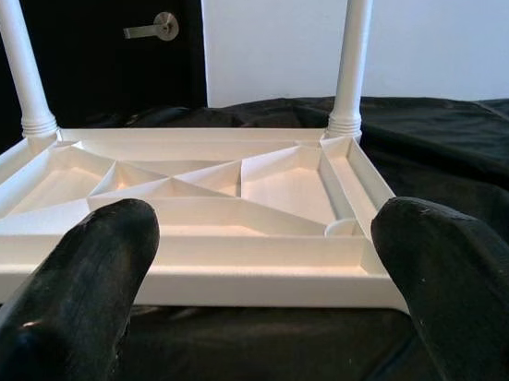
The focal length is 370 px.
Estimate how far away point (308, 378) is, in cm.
24.0
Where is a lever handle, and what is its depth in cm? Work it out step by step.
Pixel: (152, 27)
Opposite edges: (131, 26), (178, 26)
Apparent size = 178 − 131 = 47 px
Physical size ≈ 9.5 cm
Depth = focal length × physical size ÷ apparent size = 370 × 9.5 ÷ 47 = 74.8 cm
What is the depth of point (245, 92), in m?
0.808
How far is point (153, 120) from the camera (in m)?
0.700
